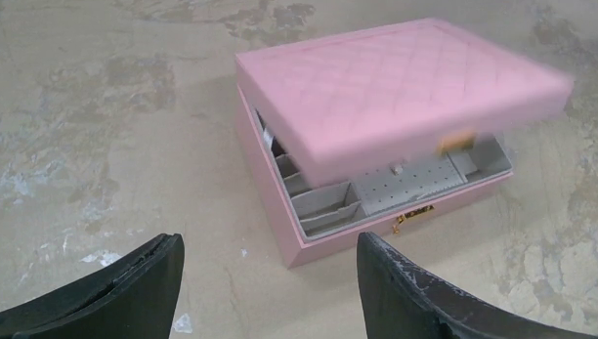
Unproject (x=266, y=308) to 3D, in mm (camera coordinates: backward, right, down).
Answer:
(-390, -31, 129)

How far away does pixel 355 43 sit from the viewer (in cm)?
41.1

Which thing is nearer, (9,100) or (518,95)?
(518,95)

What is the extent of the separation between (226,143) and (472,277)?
29.8 cm

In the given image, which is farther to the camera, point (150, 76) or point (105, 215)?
point (150, 76)

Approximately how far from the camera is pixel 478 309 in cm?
8.2

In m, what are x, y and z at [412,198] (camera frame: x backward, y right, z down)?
(-0.406, 0.109, 0.028)

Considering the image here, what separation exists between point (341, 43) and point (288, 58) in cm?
6.0

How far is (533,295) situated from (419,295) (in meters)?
0.435

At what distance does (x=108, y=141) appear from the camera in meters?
0.432

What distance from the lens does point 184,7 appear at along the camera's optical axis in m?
0.529

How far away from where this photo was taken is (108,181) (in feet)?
1.359

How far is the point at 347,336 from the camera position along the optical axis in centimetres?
39.3

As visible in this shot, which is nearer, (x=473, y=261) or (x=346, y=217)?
(x=346, y=217)

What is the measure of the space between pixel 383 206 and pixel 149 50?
32.3 cm

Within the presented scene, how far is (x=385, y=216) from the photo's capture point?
1.204 feet

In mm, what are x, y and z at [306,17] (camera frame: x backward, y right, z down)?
(-559, 9, -203)

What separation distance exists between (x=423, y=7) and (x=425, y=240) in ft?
1.156

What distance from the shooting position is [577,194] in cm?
51.4

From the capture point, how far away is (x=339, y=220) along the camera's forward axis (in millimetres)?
399

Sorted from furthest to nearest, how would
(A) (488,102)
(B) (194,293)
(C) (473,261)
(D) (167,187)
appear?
(C) (473,261), (D) (167,187), (B) (194,293), (A) (488,102)

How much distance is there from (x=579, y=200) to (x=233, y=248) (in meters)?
0.419

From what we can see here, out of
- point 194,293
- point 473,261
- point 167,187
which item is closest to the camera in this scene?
point 194,293
